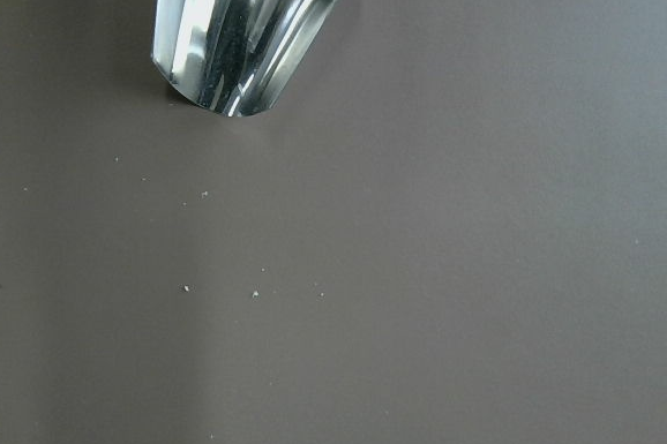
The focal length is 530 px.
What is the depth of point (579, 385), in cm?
31.1
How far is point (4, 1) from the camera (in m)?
0.30
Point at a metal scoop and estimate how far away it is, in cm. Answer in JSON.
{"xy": [230, 53], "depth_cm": 28.3}
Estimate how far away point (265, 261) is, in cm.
30.7
